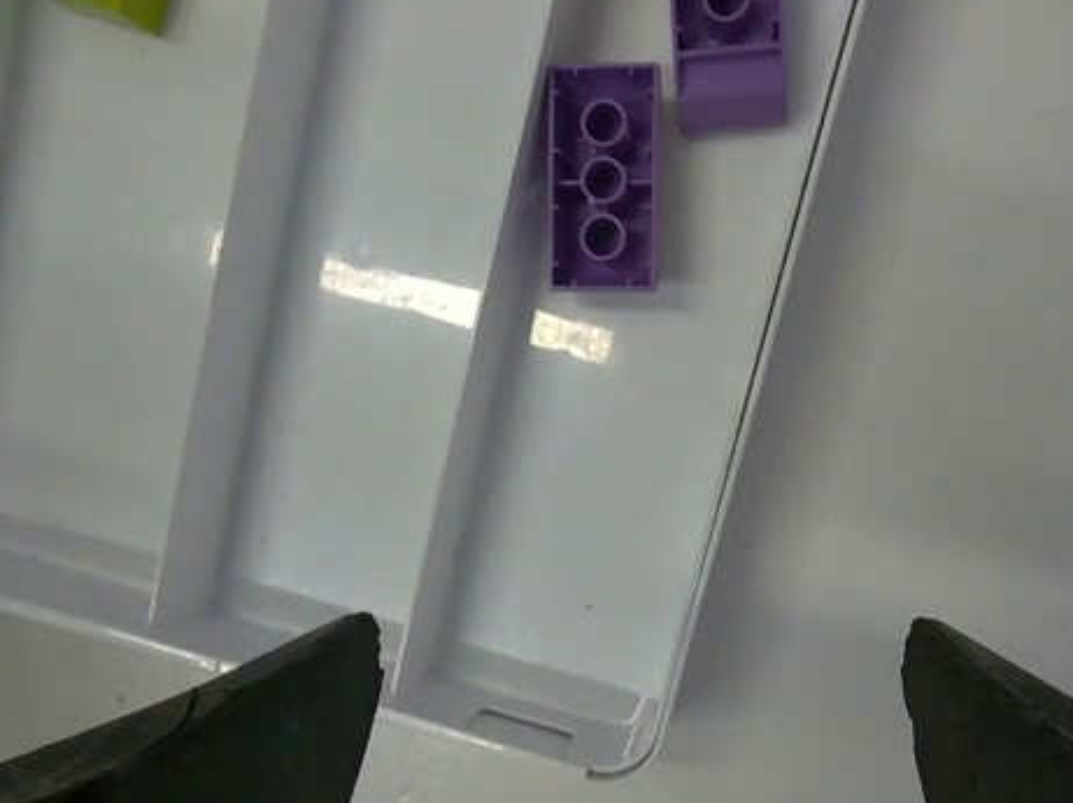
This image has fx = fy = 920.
> Hey, how wide's the purple plastic brick @ (601, 105), in m? Roughly is fine. Leave out the unit.
0.03
> How long is the purple plastic brick @ (601, 105), measured along its longest visible side, in m? Roughly is fine. Leave out the unit.
0.06
> Given the purple plastic brick @ (601, 105) and the tray @ (257, 380), return the one farther from the camera.
tray
> What's the length of the vector from the purple plastic brick @ (601, 105) to the tray @ (257, 380), in m? Roughly is fine. Leave out the unit.
0.14
